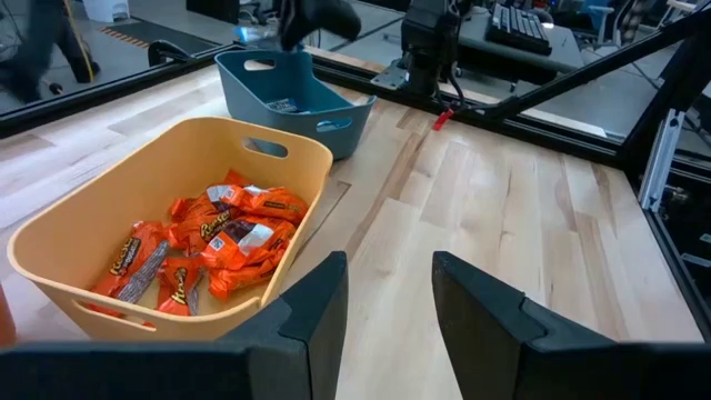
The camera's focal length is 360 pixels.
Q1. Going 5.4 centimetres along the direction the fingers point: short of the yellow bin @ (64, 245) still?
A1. Yes.

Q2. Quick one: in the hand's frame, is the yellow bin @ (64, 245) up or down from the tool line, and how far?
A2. Down by 4.6 centimetres.

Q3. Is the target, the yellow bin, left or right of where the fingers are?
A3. left

